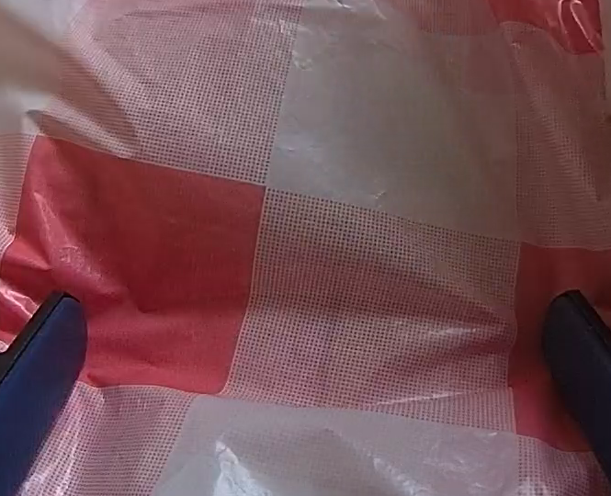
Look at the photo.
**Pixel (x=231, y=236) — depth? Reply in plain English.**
It's about 110 millimetres away.

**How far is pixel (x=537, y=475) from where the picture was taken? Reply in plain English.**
Close to 79 millimetres.

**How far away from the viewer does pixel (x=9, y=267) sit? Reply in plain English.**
Close to 107 millimetres.

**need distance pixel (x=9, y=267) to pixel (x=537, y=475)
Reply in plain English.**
About 106 millimetres apart.

